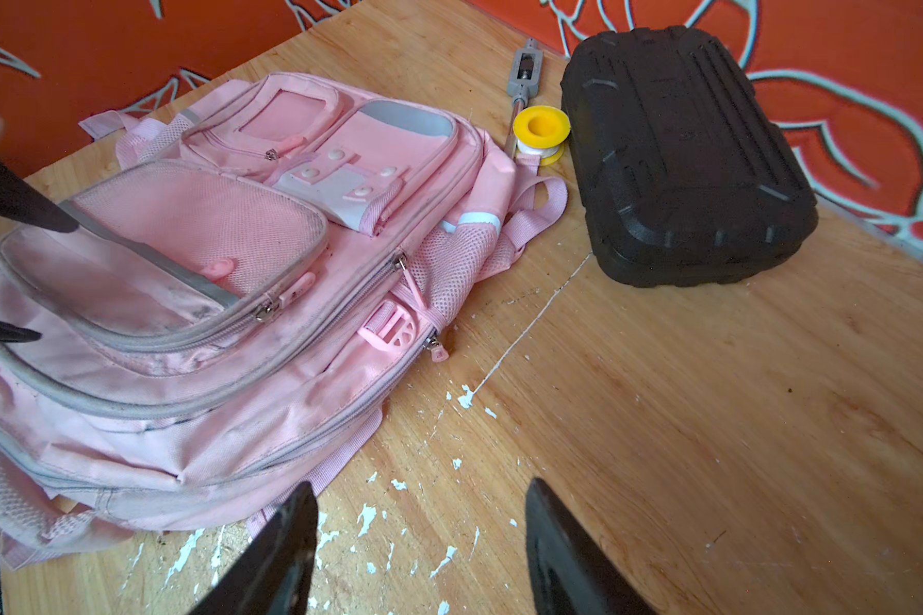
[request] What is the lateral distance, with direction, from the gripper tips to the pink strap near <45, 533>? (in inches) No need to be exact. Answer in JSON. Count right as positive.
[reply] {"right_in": -9}
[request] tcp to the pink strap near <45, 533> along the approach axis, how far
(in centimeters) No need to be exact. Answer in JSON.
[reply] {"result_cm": 6}
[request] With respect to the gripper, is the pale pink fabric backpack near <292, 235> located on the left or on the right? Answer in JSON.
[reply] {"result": "left"}
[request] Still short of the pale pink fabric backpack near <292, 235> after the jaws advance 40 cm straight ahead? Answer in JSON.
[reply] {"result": false}
